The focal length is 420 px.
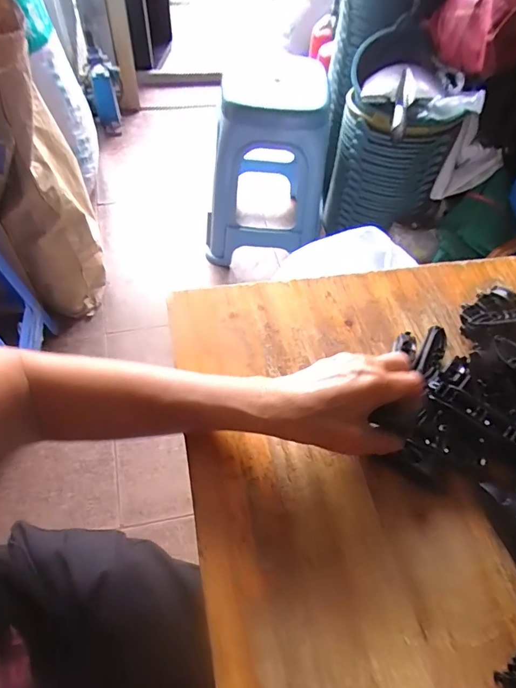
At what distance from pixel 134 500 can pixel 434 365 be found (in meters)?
0.904

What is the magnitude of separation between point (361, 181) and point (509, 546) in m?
1.194

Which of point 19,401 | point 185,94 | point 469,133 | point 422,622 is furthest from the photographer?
point 185,94

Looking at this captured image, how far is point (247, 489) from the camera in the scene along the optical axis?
1.040 ft

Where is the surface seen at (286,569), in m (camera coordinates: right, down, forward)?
(0.021, 0.164, 0.283)

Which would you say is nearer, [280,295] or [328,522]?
[328,522]

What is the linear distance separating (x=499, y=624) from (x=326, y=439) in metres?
0.180

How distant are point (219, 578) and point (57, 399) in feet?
0.588

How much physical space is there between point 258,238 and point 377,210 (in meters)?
0.396

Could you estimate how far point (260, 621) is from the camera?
0.259 m

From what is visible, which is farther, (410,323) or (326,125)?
(326,125)

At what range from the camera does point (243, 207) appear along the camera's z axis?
180.8 centimetres

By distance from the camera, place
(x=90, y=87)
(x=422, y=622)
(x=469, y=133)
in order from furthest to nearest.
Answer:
(x=90, y=87), (x=469, y=133), (x=422, y=622)

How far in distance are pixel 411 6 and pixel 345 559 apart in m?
1.409

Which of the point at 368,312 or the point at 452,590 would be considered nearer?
the point at 452,590

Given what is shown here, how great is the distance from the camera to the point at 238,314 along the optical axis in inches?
16.79

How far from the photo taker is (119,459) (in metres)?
1.109

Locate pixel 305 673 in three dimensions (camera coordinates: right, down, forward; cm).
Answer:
(3.2, 21.5, 24.4)

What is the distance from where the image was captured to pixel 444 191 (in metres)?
1.288

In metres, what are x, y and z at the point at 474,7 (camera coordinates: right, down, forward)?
(0.485, -0.737, 1.098)

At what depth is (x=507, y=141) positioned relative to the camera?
125.3 centimetres

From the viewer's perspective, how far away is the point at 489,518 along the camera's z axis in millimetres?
314

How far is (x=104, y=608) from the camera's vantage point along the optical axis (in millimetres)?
320
